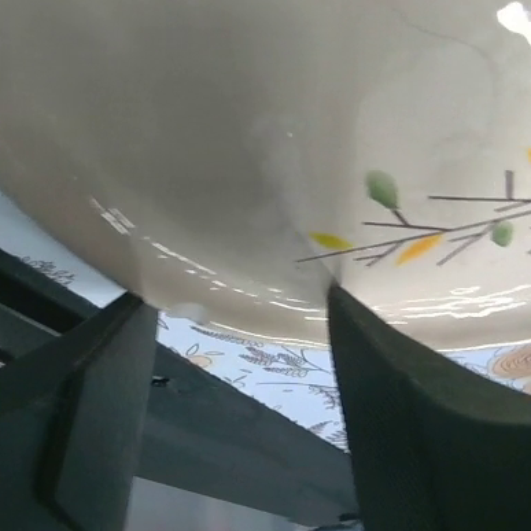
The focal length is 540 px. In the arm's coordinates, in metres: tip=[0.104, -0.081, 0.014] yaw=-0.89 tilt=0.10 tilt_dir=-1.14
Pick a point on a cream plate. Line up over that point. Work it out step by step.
Cream plate: pixel (420, 100)
Spot straight below the gripper: (237, 285)
Offset right in the image ≈ 0.036 m
Offset up in the image ≈ 0.064 m
Image right, in the arm's axes = (cos(yaw), sin(yaw)) = (cos(-0.89), sin(-0.89)) = (0.629, -0.777)
Image up, in the arm's axes = (-sin(yaw), cos(yaw)) = (0.777, 0.629)
Move = offset right × image right + offset up × image up = 0.036 × (0.629, -0.777) + 0.064 × (0.777, 0.629) = (0.072, 0.012) m
New position = tip + move = (0.104, -0.081) + (0.072, 0.012) = (0.176, -0.069) m
Length of the move = √(0.072² + 0.012²) = 0.073 m
Lined up before the move (within 0.02 m)? 0.073 ≥ 0.02, so no
